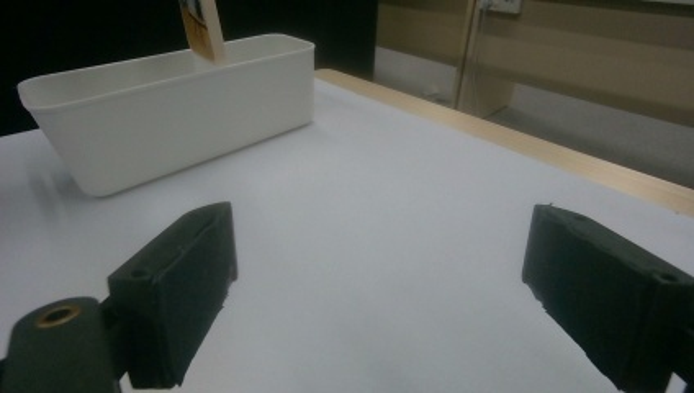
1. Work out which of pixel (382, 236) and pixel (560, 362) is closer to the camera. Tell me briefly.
Comparing pixel (382, 236) and pixel (560, 362), the smaller distance from the camera belongs to pixel (560, 362).
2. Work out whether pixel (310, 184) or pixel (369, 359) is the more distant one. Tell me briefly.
Depth comparison of pixel (310, 184) and pixel (369, 359): the farther is pixel (310, 184).
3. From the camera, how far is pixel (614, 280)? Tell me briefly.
Measured from the camera, pixel (614, 280) is 2.7 inches away.
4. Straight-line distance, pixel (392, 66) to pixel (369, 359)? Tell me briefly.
From pixel (392, 66) to pixel (369, 359) it is 102.1 inches.
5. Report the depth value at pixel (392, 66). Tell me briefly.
Looking through the camera, pixel (392, 66) is about 101.0 inches away.
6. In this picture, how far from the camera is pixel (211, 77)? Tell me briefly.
Pixel (211, 77) is at a depth of 13.4 inches.
